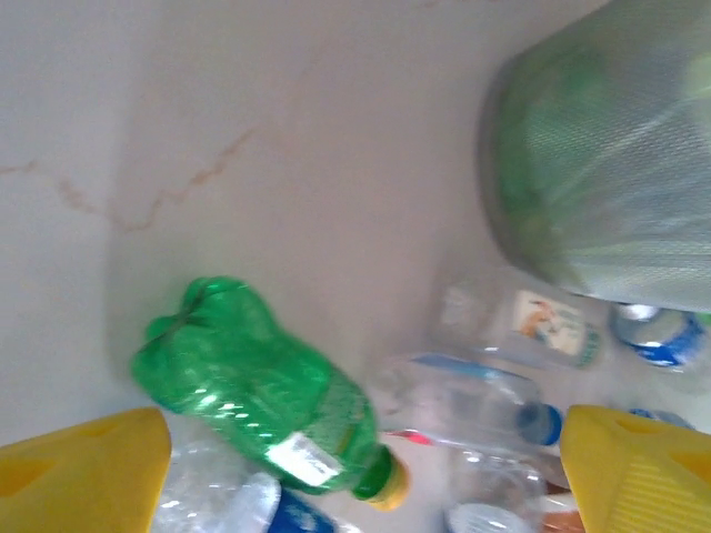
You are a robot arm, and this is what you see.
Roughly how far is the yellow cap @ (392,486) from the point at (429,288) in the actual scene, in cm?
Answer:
Roughly 12.9 centimeters in a straight line.
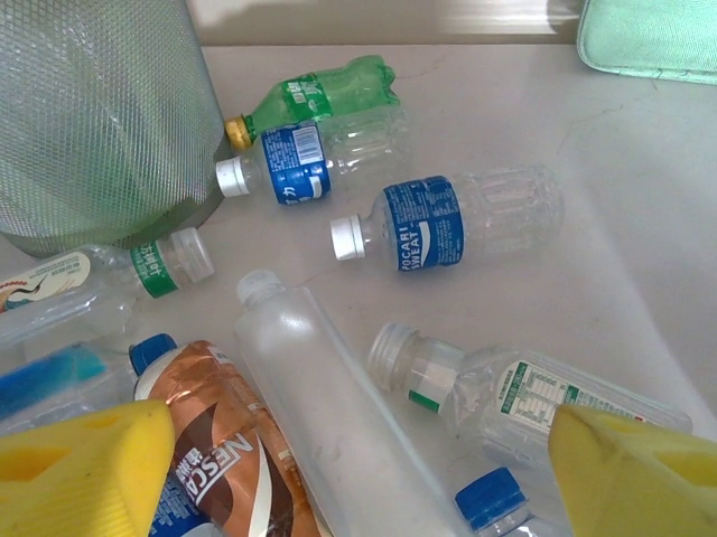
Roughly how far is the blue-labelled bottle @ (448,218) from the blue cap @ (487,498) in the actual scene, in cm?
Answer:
Roughly 16.6 centimeters in a straight line.
